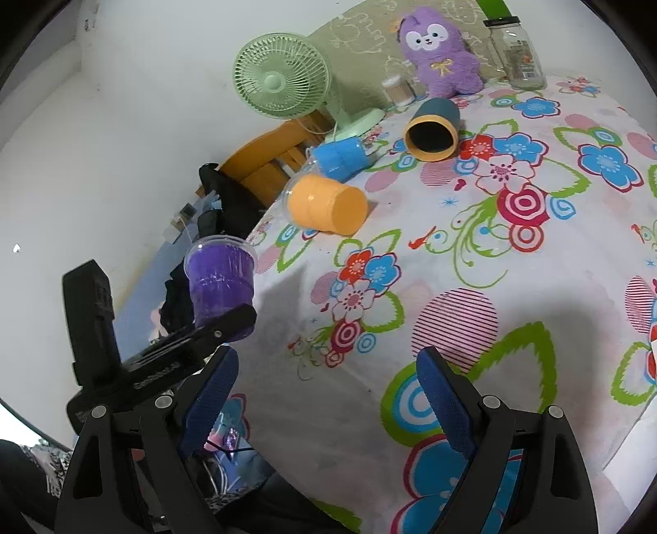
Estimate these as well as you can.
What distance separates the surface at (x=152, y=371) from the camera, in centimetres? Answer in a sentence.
The range from the camera to the surface at (x=152, y=371) is 11.4 cm.
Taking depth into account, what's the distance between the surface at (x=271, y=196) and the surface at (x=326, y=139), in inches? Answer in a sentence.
Measured in 3D, the distance from the surface at (x=271, y=196) to the surface at (x=326, y=139) is 21.2 in.
